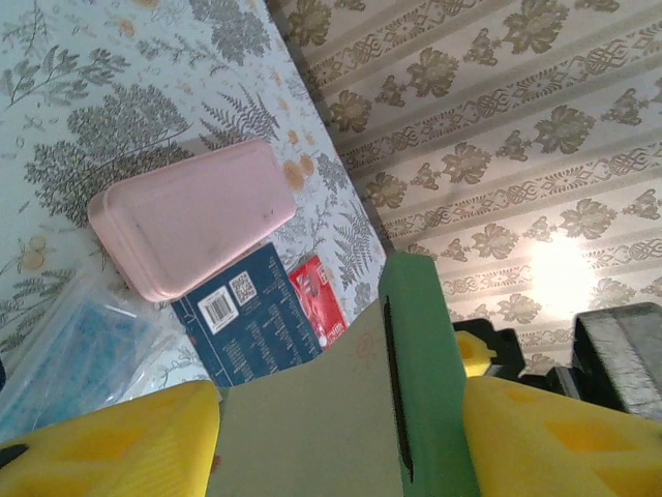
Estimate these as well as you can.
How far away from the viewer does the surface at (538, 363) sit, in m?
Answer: 0.75
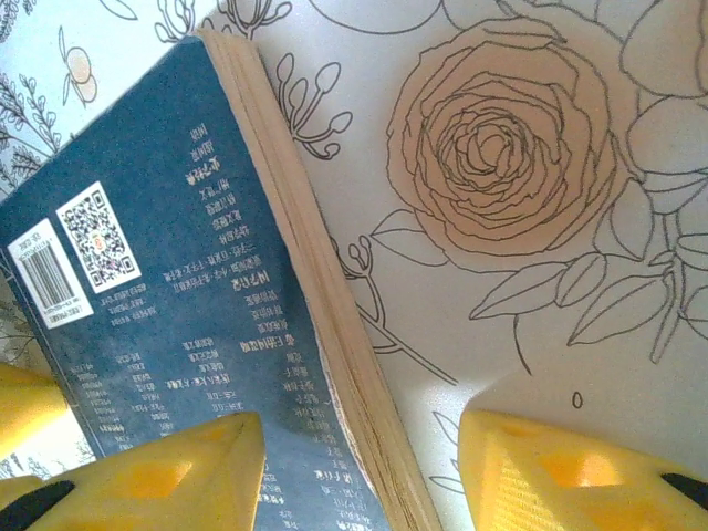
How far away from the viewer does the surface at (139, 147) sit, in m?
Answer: 0.09
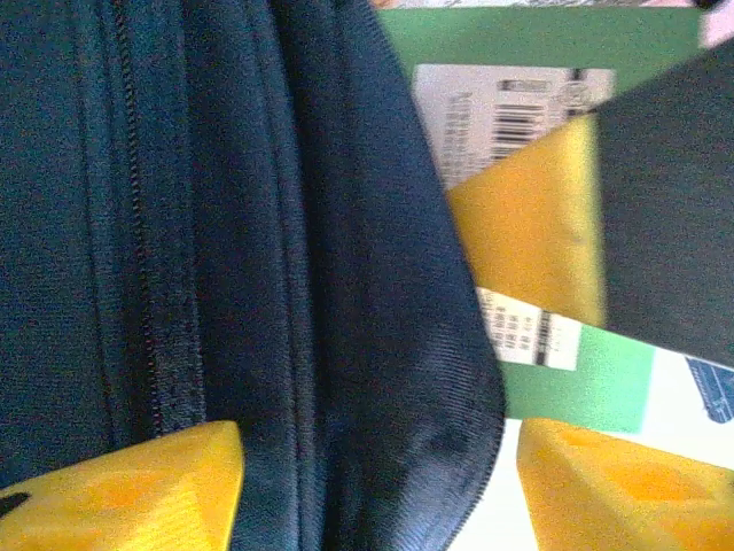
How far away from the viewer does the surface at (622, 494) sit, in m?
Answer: 0.06
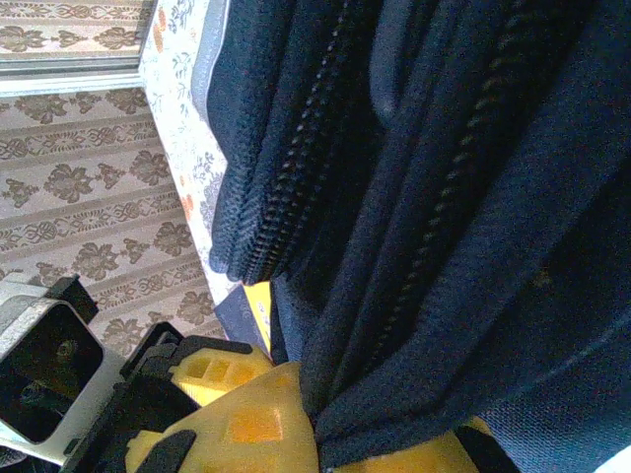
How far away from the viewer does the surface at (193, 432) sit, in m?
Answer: 0.06
